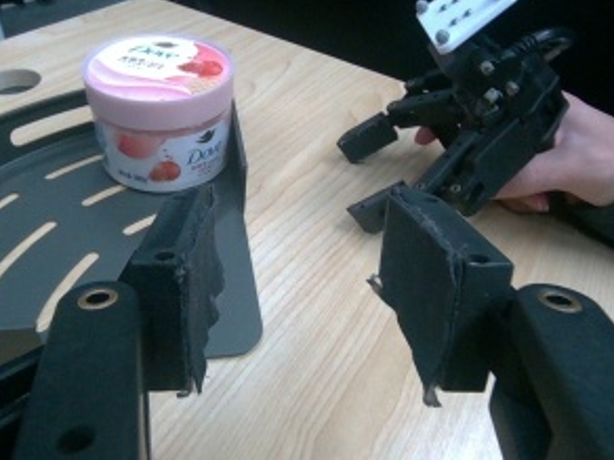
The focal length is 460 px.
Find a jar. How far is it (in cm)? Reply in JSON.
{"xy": [158, 76], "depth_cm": 28.1}
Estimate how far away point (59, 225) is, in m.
0.282
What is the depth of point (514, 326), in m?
0.069
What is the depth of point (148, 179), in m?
0.297
